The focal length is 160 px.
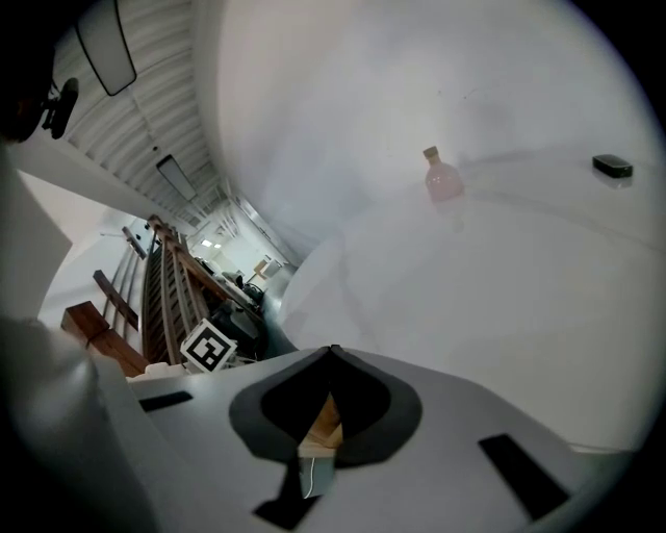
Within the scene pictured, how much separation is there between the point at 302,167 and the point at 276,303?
7.693 feet

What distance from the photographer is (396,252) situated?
26.3 cm

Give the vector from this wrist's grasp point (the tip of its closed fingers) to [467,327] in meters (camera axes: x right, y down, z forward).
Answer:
(0.127, 0.000, 0.002)

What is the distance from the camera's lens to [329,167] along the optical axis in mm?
699

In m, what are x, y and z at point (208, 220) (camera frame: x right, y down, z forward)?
(-3.049, -1.167, 3.215)

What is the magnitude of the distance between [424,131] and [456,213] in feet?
1.06

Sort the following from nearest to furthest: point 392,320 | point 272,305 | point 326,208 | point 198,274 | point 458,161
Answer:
point 392,320 < point 458,161 < point 326,208 < point 198,274 < point 272,305

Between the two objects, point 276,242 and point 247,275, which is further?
point 247,275

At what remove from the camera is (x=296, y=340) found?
25.2cm

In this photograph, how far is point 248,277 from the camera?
13.646 ft

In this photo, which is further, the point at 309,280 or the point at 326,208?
the point at 326,208

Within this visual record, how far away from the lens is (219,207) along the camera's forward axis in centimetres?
320.9

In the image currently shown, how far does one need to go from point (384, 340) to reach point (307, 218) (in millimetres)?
1256

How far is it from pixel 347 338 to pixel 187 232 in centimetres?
425.6

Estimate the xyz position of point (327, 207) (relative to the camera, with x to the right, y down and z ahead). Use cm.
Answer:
(-3.1, -39.0, 98.7)

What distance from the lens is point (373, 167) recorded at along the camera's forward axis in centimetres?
55.0

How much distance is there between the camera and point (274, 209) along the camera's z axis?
1.66m

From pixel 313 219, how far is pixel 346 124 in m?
0.80

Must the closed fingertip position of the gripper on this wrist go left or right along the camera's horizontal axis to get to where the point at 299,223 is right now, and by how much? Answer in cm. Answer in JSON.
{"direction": "left", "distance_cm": 31.3}

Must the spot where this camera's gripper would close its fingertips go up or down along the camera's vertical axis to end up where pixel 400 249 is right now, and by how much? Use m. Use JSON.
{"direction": "up", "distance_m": 0.085}

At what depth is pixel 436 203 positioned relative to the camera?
29.3 cm

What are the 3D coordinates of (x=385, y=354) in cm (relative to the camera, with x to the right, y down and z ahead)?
(5.4, 8.8, 14.3)

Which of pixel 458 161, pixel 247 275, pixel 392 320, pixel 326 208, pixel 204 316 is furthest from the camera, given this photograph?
pixel 247 275

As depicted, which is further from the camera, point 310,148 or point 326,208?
point 326,208

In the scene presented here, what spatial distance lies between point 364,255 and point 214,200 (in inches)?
157.36

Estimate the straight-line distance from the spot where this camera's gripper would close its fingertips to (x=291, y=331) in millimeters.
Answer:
200

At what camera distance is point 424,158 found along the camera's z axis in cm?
39.7
